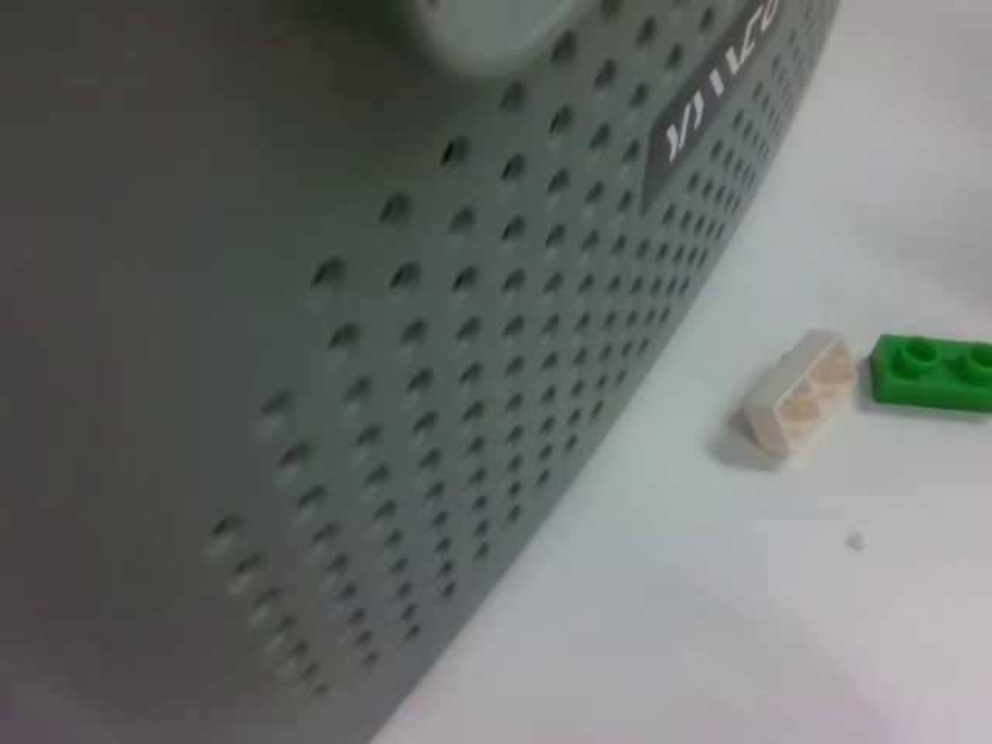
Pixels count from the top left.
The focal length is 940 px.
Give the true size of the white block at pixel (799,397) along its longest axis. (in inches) 1.4
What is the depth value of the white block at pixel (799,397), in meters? 0.235
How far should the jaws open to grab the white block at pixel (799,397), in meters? 0.021
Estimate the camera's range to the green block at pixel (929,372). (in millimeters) 243
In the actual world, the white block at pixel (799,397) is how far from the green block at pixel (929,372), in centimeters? 3.7
